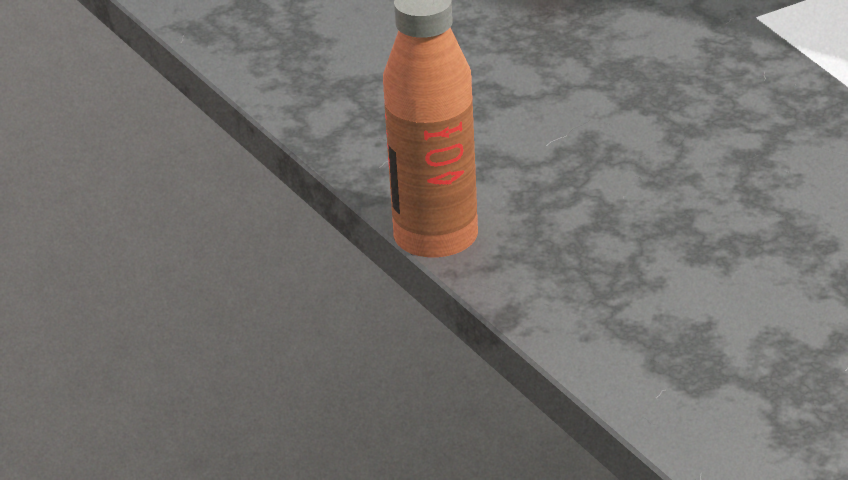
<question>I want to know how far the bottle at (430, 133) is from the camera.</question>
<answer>The camera is 4.2 ft from the bottle at (430, 133).</answer>
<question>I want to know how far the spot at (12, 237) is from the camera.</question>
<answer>Its depth is about 8.3 ft.</answer>
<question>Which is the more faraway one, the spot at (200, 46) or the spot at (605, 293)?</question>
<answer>I'd go with the spot at (200, 46).</answer>
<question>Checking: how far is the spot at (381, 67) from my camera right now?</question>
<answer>Roughly 4.9 ft.</answer>
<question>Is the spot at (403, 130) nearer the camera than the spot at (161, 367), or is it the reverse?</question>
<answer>The spot at (403, 130).</answer>
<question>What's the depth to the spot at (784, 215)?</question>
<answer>I'd say 4.4 ft.</answer>
